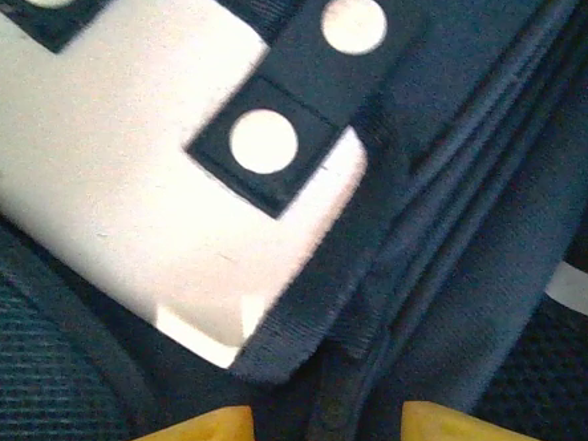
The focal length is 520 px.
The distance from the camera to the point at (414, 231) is 0.106m.
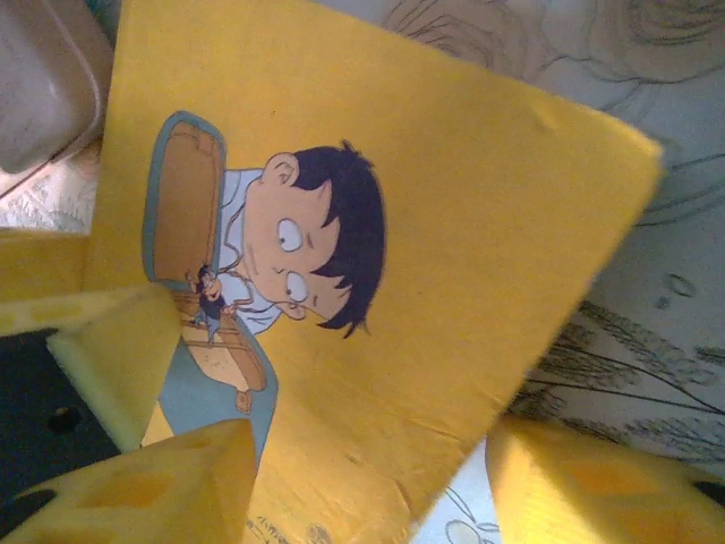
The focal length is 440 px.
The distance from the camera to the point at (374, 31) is 0.081m.
